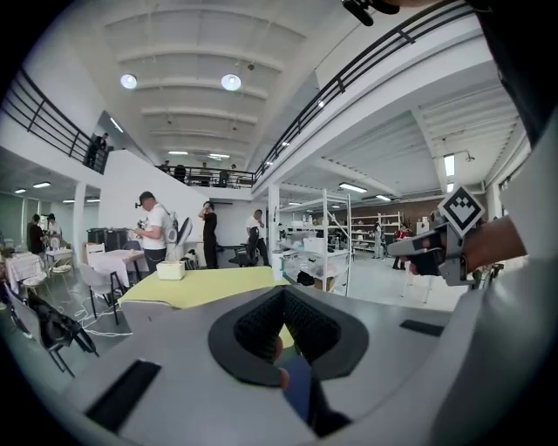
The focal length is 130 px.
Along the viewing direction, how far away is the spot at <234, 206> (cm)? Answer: 643.3 cm
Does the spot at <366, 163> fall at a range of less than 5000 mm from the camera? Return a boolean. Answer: true
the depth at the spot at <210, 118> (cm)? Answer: 489.6 cm
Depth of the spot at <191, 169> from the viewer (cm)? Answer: 494.2 cm
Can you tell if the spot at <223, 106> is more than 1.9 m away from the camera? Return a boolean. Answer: true
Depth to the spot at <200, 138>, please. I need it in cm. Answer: 604.6 cm
